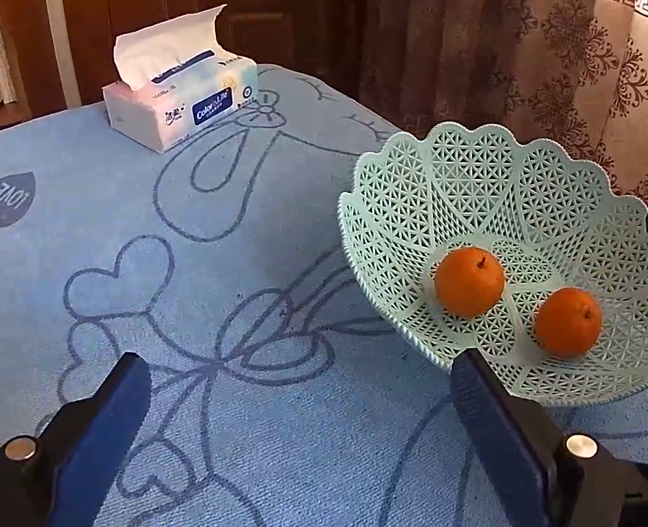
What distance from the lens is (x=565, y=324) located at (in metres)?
0.210

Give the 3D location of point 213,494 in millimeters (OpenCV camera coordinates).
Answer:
(-46, 101, 171)

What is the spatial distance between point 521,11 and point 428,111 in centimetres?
28.4

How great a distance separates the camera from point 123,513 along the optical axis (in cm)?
15.8

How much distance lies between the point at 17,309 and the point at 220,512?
17.5 cm

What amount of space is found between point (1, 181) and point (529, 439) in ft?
1.384

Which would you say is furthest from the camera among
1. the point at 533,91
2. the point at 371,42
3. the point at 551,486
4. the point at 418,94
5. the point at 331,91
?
the point at 371,42

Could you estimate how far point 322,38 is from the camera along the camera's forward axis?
1.094m

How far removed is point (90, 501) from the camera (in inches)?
2.80

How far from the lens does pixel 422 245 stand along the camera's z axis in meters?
0.285

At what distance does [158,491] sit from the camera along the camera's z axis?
169mm

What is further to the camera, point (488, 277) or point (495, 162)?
point (495, 162)

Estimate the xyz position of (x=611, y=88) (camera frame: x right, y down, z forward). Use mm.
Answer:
(446, -257, 541)

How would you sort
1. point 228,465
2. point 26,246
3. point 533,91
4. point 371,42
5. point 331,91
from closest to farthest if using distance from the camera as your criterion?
point 228,465, point 26,246, point 331,91, point 533,91, point 371,42

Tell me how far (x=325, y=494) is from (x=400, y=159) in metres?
0.204

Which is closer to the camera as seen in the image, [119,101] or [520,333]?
[520,333]

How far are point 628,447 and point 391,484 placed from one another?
13.2cm

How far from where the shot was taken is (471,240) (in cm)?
29.1

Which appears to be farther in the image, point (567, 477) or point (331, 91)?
point (331, 91)

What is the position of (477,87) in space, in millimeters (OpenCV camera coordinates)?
(308, -342, 795)

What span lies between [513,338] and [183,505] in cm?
19.2

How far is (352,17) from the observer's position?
1069mm

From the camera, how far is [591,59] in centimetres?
54.6
